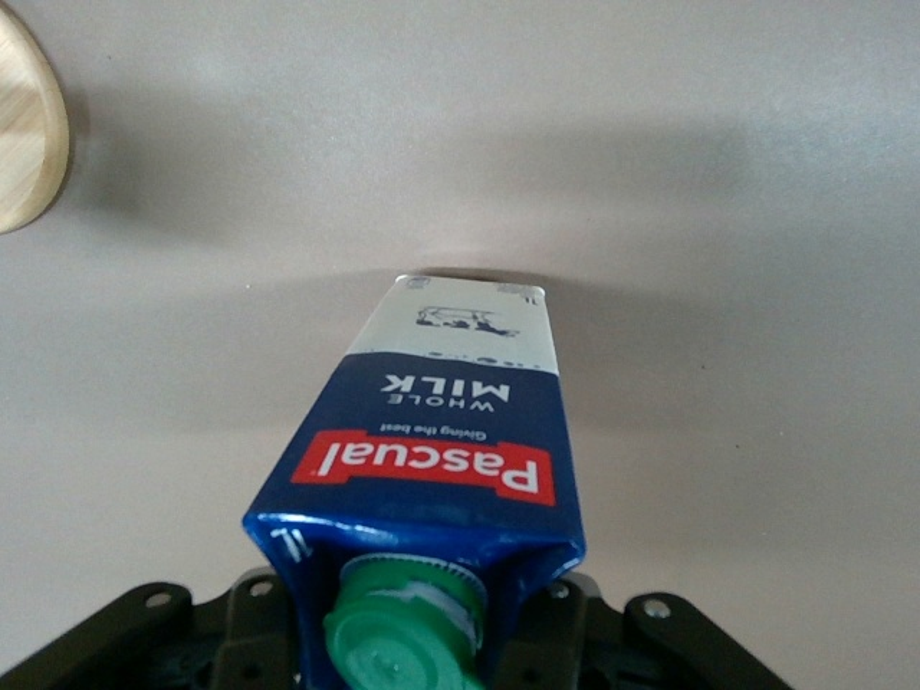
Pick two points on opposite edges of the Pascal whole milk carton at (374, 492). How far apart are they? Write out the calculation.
Real size ≈ 7.3 cm
Opposite edges: (247, 512), (571, 463)
Size in the image = √((571 − 247)² + (512 − 463)²) = 328 px
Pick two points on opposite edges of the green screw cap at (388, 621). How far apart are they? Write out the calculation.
Real size ≈ 3.2 cm
Opposite edges: (324, 621), (482, 621)
Size in the image = 482 − 324 = 158 px
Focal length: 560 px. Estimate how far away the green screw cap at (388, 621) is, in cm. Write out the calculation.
Depth = focal length × real size ÷ size in the image = 560 × 3.2 ÷ 158 = 11.3 cm
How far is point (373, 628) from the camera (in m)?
0.106
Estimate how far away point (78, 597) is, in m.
0.401
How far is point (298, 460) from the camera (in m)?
0.127
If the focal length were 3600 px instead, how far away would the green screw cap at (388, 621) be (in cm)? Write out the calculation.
Depth = focal length × real size ÷ size in the image = 3600 × 3.2 ÷ 158 = 72.9 cm
